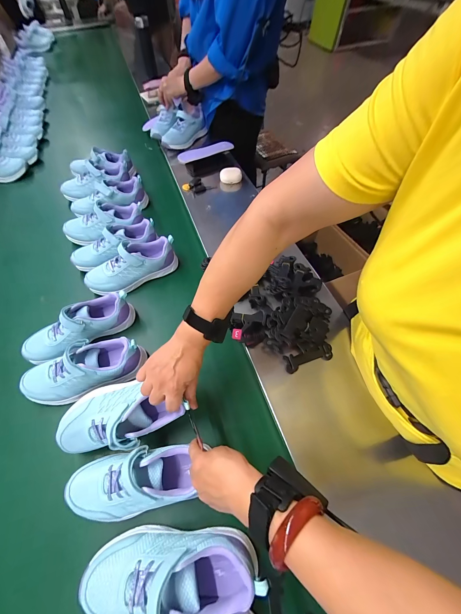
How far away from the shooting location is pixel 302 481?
281mm

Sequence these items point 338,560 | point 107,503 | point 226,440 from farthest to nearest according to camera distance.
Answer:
point 226,440 > point 107,503 > point 338,560

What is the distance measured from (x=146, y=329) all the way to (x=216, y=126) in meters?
0.880

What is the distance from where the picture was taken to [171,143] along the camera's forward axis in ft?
3.143

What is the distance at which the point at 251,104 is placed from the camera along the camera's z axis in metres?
0.957

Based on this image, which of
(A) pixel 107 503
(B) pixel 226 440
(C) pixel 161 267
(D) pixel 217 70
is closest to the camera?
(A) pixel 107 503

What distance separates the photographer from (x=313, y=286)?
0.571 meters

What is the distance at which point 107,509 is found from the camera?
336mm

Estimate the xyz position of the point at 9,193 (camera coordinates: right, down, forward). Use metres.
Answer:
(-0.902, -0.455, 0.930)

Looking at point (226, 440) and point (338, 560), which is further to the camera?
point (226, 440)

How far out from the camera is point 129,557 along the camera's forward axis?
1.014ft

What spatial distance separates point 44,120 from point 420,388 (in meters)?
1.851

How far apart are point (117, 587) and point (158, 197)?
1.024m

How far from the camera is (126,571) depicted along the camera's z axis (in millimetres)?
298

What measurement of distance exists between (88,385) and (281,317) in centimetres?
41.0

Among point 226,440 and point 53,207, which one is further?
point 53,207

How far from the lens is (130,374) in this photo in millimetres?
479

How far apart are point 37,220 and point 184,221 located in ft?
2.009

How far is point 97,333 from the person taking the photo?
1.676ft

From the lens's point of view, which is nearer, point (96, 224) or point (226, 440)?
point (226, 440)

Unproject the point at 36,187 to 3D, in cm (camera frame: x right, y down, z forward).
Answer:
(-81.2, -49.3, 96.3)

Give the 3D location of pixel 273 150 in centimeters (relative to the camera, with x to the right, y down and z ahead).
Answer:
(21.0, -80.3, 130.9)

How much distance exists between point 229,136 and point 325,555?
49.45 inches
